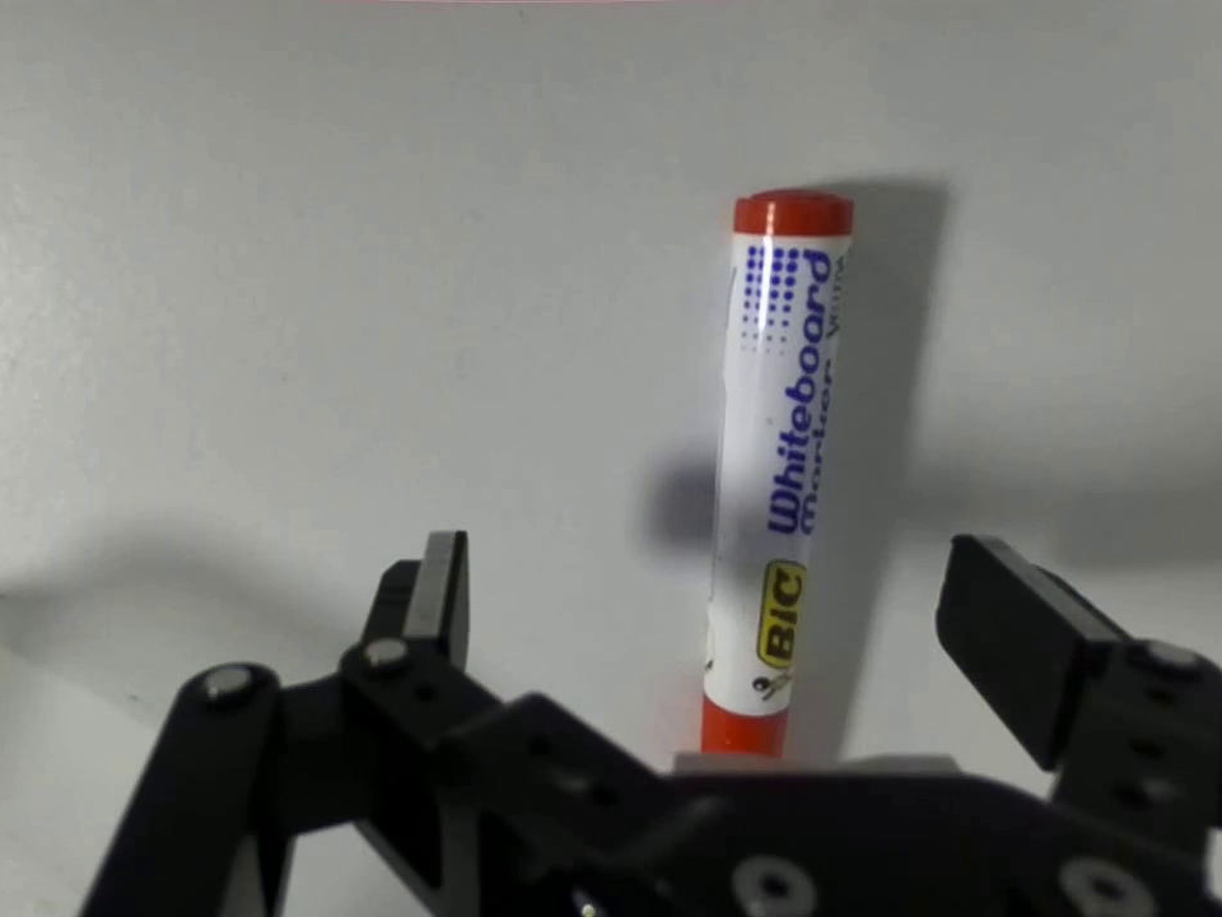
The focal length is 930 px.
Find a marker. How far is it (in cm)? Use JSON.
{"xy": [793, 224], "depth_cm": 15.9}
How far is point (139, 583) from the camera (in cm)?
21.2
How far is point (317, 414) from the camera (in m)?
0.20
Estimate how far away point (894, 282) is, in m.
0.18
